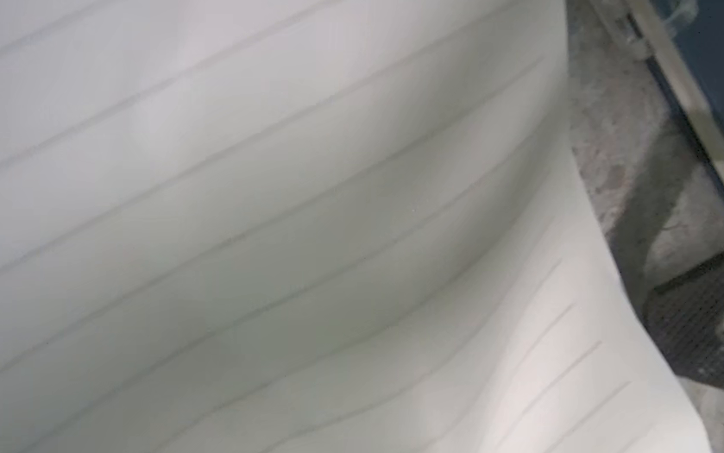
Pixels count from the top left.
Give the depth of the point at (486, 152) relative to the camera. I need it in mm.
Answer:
89
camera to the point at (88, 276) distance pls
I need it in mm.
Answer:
69
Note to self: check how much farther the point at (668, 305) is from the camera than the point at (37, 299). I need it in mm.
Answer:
54
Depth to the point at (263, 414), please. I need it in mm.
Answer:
82
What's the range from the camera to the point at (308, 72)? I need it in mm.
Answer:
75
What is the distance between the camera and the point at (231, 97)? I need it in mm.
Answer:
72
